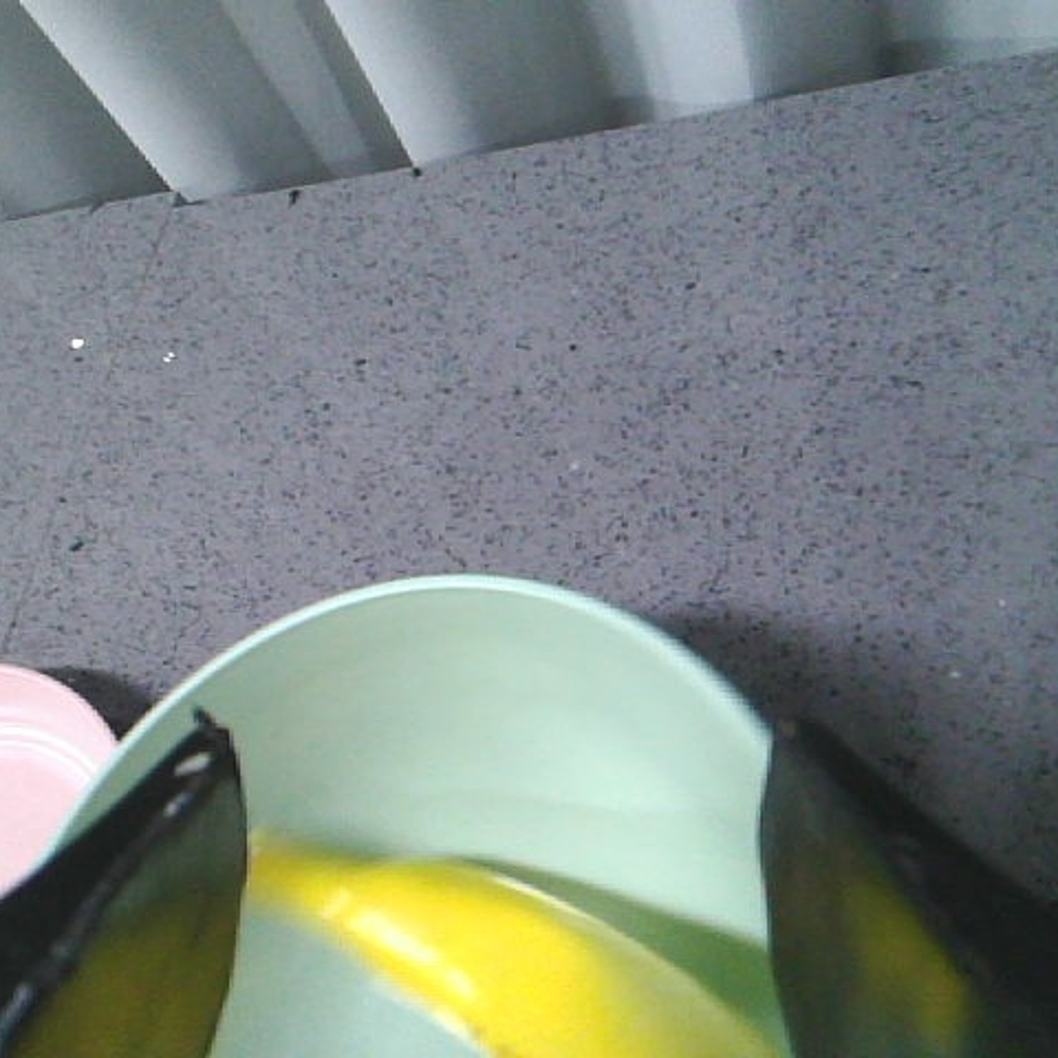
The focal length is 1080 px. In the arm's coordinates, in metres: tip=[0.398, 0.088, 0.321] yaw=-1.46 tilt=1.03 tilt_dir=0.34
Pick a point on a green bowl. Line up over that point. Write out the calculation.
Green bowl: pixel (512, 726)
Going straight down, the gripper lands at: (742, 1022)
Gap right in the picture ≈ -0.048 m
Gap up in the picture ≈ 0.075 m
Picture right, in the arm's axes = (cos(yaw), sin(yaw)) = (cos(-1.46), sin(-1.46)) = (0.111, -0.994)
Picture up, in the arm's axes = (-sin(yaw), cos(yaw)) = (0.994, 0.111)
Move = gap right × picture right + gap up × picture up = -0.048 × (0.111, -0.994) + 0.075 × (0.994, 0.111) = (0.069, 0.056) m
Target = tip + move = (0.398, 0.088) + (0.069, 0.056) = (0.467, 0.144) m
Length of the move = √(0.069² + 0.056²) = 0.089 m
Lined up before moving (within 0.02 m)? 0.089 ≥ 0.02, so no
